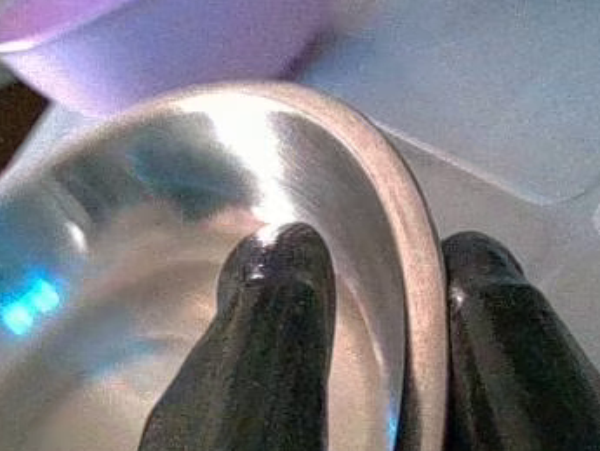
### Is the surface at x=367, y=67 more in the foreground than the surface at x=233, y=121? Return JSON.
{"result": false}

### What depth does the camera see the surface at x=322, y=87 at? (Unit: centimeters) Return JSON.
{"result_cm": 23.5}

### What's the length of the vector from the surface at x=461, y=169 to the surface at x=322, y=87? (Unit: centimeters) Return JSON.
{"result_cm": 7.7}

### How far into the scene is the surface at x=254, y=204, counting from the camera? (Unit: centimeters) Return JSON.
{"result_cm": 16.0}

